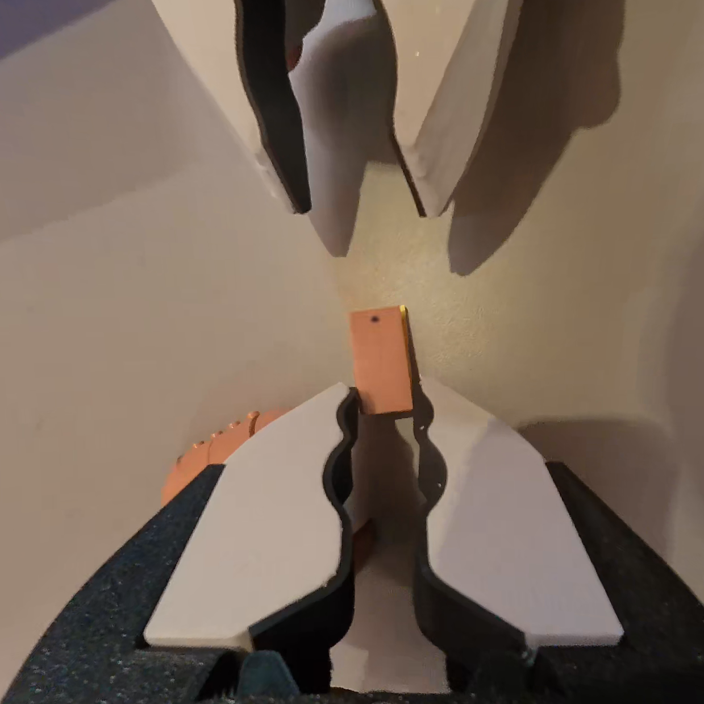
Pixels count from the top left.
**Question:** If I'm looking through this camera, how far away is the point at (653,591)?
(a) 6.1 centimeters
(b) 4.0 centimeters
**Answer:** (a) 6.1 centimeters

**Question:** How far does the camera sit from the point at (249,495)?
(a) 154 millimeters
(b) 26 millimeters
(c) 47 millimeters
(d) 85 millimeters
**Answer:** (d) 85 millimeters

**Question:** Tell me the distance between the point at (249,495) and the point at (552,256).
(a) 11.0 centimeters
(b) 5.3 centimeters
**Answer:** (a) 11.0 centimeters

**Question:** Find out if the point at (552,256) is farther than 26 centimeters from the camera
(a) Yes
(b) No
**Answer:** (b) No

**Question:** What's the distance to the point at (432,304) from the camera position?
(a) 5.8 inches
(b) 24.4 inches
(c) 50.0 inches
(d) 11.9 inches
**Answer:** (a) 5.8 inches

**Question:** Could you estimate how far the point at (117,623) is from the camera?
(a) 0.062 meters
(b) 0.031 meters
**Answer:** (a) 0.062 meters

